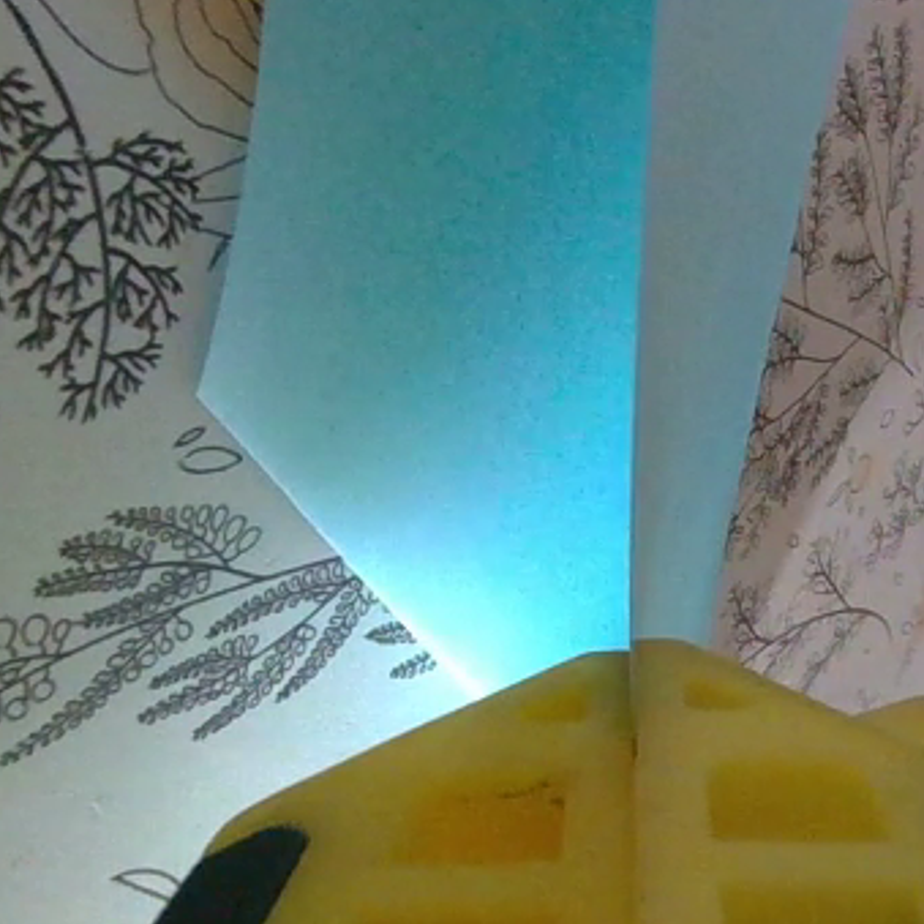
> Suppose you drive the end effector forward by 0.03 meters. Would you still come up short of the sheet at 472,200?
No.
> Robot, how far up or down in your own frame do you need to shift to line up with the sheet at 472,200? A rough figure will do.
Up by 0.04 meters.
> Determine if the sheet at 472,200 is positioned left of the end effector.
Yes.
